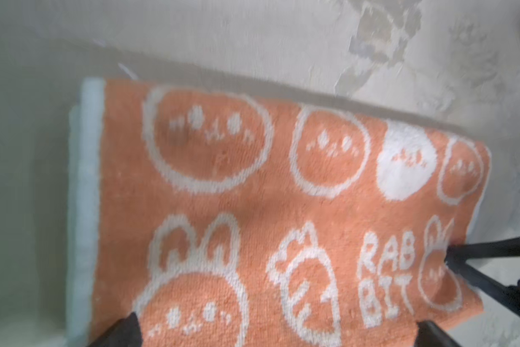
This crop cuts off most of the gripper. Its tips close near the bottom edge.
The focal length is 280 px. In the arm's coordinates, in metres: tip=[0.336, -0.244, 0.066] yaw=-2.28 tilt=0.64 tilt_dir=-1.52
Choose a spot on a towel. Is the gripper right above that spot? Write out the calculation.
Towel: at (265, 222)
Going straight down, the gripper lands at: (235, 294)
Gap right in the picture ≈ 0.014 m
Gap up in the picture ≈ 0.029 m
Picture right, in the arm's axes = (cos(yaw), sin(yaw)) = (cos(-2.28), sin(-2.28)) = (-0.651, -0.759)
Picture up, in the arm's axes = (-sin(yaw), cos(yaw)) = (0.759, -0.651)
Move = gap right × picture right + gap up × picture up = 0.014 × (-0.651, -0.759) + 0.029 × (0.759, -0.651) = (0.013, -0.030) m
New position = tip + move = (0.336, -0.244) + (0.013, -0.030) = (0.349, -0.274) m
Length of the move = √(0.013² + (-0.030)²) = 0.033 m
Lined up (within 0.02 m)? 0.033 ≥ 0.02, so no
